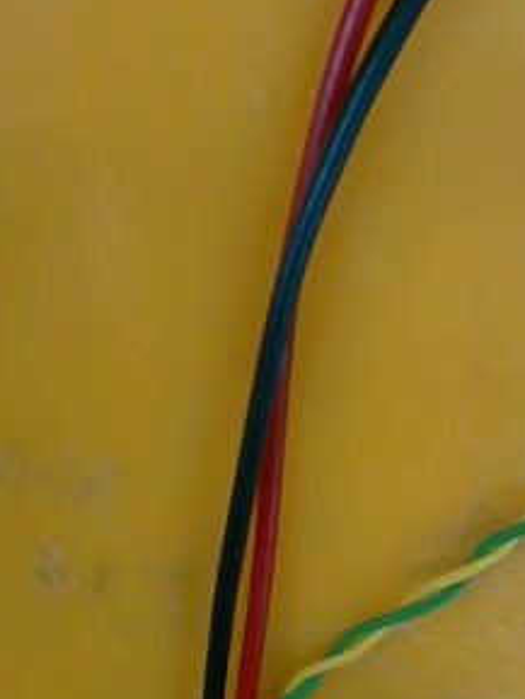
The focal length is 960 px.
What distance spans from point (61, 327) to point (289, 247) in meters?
0.02

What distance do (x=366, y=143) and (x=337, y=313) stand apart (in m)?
0.01

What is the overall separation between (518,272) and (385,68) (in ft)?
0.06

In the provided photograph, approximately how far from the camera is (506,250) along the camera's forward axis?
0.07m

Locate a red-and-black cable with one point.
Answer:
(291, 293)

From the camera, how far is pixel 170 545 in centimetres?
8.0

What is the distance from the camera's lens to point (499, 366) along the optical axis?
0.248 feet

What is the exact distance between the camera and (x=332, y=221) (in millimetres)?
71

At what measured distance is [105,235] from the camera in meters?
0.07

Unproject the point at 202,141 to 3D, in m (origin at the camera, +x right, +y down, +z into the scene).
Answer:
(-0.004, -0.015, 0.069)

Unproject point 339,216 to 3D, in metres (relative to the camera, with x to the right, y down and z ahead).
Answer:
(0.006, -0.010, 0.071)

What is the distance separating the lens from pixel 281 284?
7.1 centimetres

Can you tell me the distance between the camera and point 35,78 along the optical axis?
6.8 centimetres

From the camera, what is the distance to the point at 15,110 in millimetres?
68
